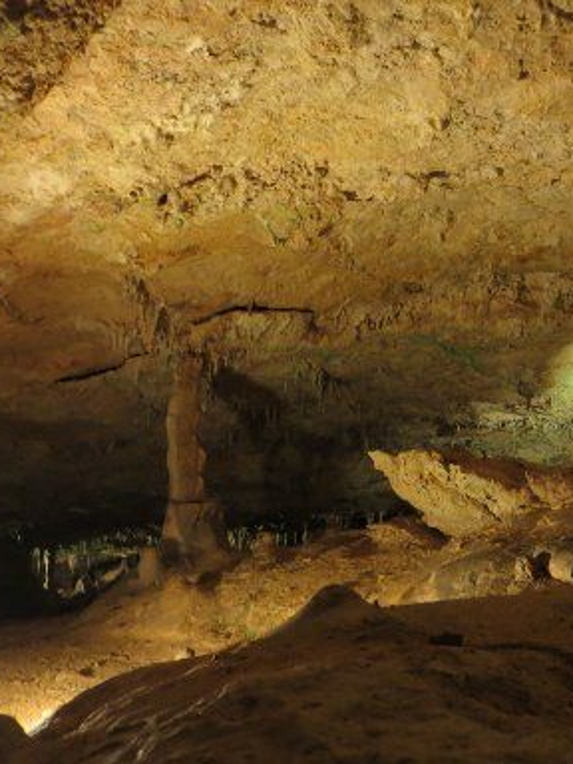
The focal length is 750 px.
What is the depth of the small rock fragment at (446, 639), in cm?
289.6
